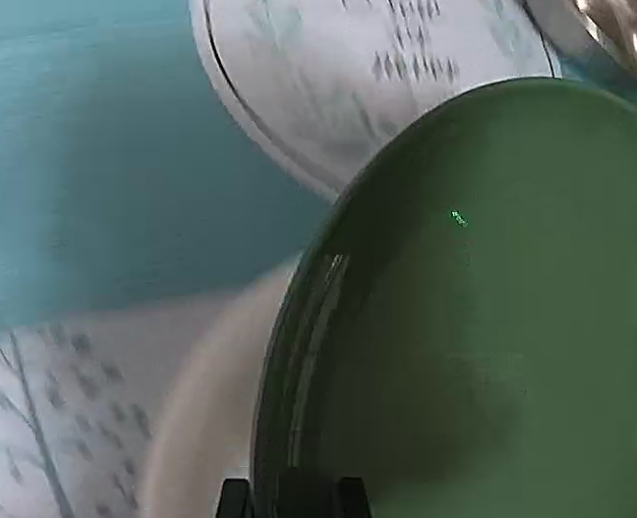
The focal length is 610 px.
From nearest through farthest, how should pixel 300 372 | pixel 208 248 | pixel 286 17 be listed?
pixel 300 372, pixel 208 248, pixel 286 17

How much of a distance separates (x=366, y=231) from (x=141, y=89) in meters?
0.146

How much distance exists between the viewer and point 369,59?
0.885ft

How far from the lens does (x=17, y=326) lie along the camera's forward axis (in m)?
0.191

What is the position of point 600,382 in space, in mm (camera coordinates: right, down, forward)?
(77, 31, 149)

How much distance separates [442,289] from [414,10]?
207mm

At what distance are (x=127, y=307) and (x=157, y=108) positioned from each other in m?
0.080

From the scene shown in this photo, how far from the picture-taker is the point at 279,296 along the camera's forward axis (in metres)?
0.208

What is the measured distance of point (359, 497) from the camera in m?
0.103

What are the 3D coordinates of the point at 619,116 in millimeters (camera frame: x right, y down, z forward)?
(81, -41, 147)

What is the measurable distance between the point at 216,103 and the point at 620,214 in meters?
0.158

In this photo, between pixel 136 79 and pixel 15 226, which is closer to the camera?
pixel 15 226

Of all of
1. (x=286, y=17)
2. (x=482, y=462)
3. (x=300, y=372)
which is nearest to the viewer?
(x=300, y=372)

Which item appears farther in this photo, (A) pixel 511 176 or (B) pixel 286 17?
(B) pixel 286 17

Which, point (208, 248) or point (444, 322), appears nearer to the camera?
point (444, 322)

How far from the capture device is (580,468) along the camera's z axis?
0.144 meters

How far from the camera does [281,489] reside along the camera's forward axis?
0.360 ft

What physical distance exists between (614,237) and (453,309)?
0.055 metres

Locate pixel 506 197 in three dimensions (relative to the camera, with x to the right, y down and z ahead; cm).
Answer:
(4.4, -1.5, 13.8)

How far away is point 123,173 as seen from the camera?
0.218 m

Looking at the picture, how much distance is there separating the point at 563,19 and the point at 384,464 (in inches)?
10.19

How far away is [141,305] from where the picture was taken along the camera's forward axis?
208 mm

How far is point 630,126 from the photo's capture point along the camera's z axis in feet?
0.487
